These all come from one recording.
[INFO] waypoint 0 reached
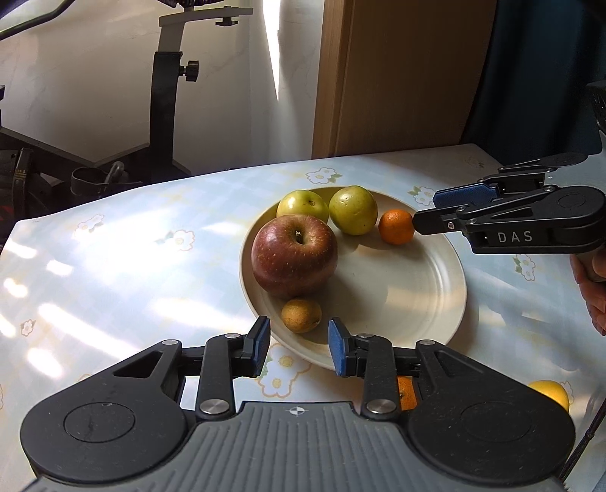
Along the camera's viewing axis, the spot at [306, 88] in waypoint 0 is 44.6 centimeters out.
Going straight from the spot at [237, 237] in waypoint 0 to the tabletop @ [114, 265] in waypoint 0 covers 13.5 centimeters.
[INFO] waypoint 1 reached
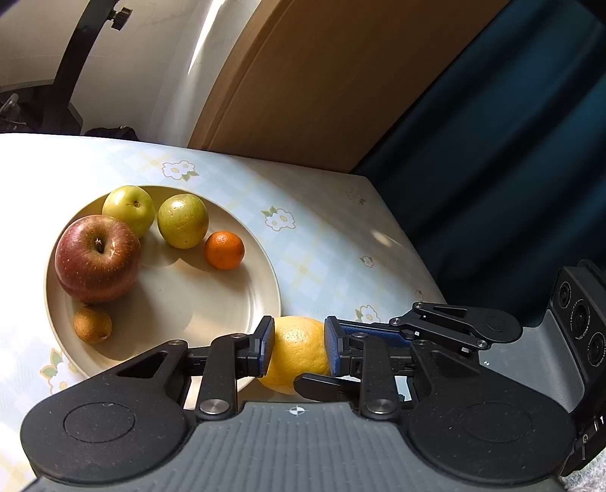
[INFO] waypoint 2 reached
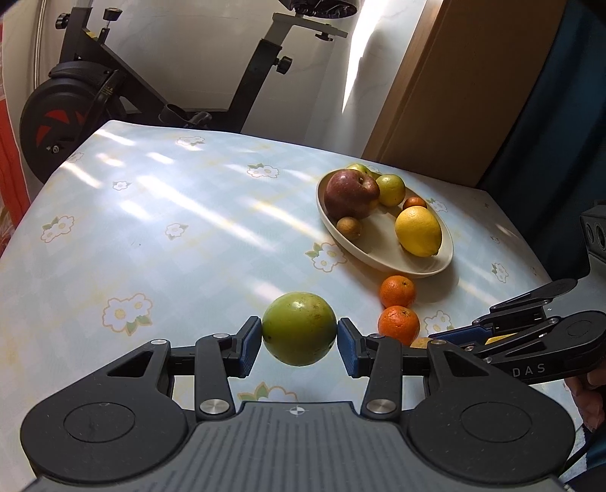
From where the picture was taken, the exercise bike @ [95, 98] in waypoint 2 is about 54.8 centimeters away.
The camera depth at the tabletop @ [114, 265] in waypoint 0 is 24.7 centimeters.
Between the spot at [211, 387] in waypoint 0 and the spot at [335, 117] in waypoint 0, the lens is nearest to the spot at [211, 387] in waypoint 0.
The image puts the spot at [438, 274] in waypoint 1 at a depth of 54.6 centimeters.
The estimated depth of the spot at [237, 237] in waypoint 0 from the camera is 28.0 centimeters.
